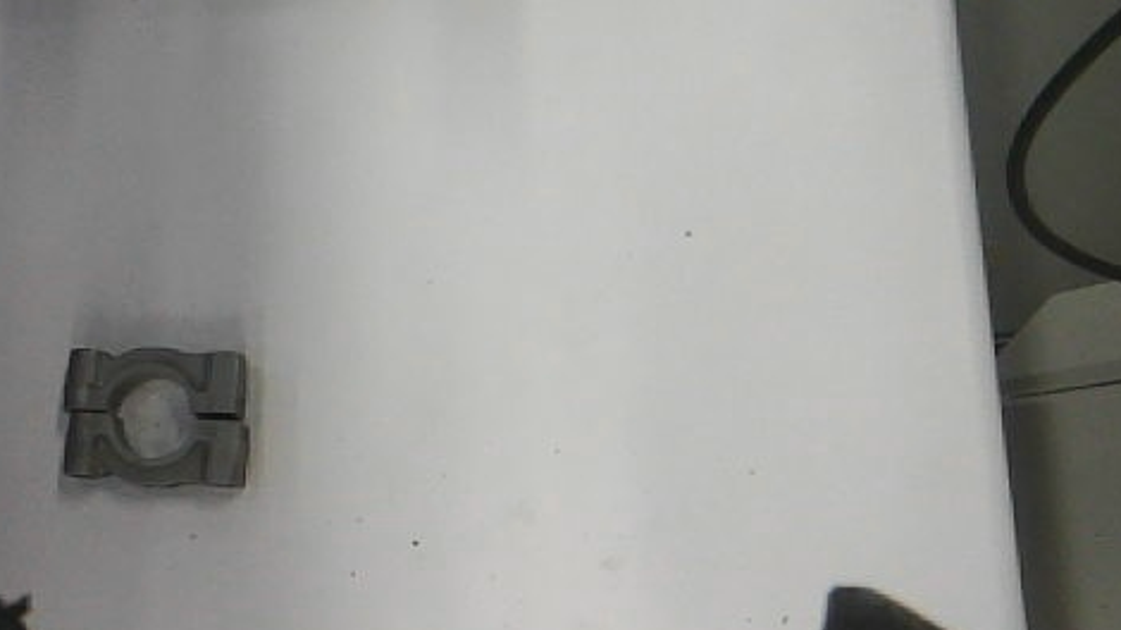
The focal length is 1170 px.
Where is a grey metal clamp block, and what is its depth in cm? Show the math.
Pixel: (213, 378)
Edge pixels: (70, 417), (242, 417)
Apparent size = 242 − 70 = 172 px
Physical size ≈ 5.0 cm
Distance = focal length × physical size ÷ apparent size = 1170 × 5.0 ÷ 172 = 34.0 cm
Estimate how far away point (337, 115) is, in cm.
36.3
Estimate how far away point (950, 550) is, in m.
0.32
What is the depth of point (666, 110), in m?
0.35
